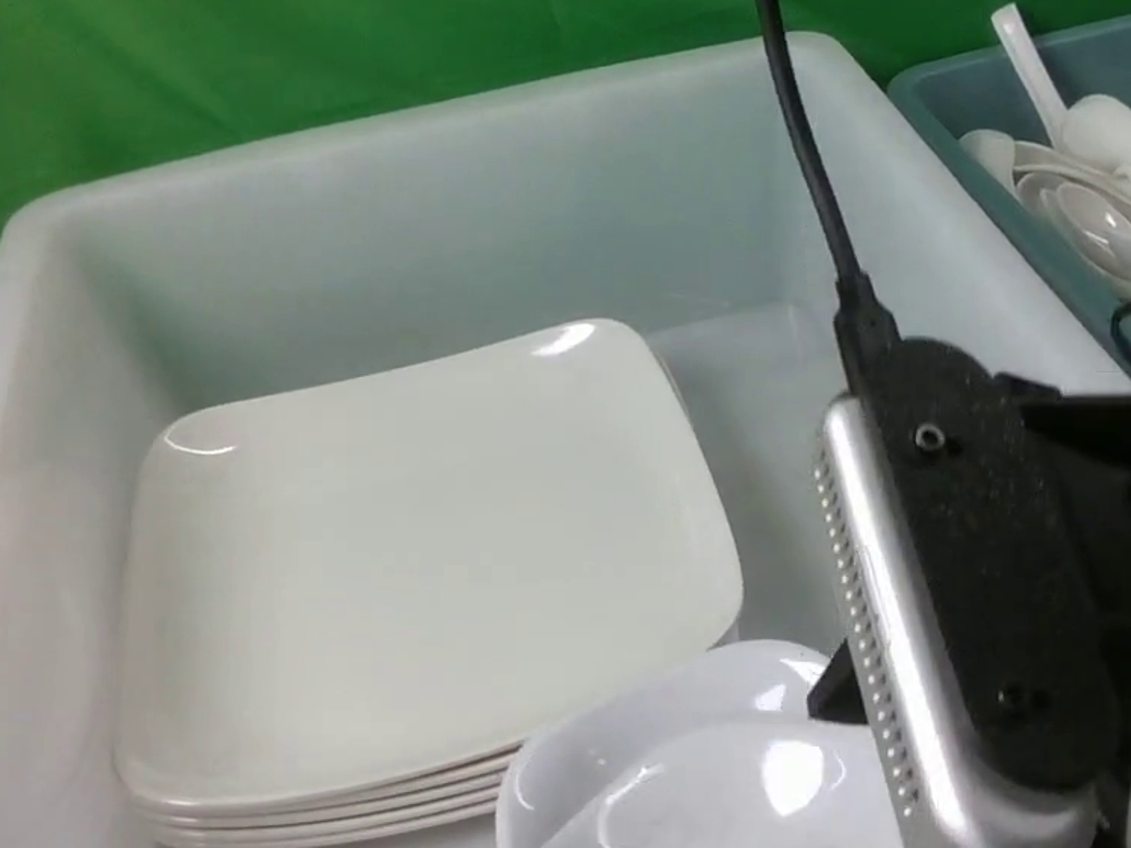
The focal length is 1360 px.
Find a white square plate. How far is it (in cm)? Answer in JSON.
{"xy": [435, 544], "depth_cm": 58.7}
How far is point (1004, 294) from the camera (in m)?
0.503
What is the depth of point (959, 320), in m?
0.539
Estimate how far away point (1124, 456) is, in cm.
24.4
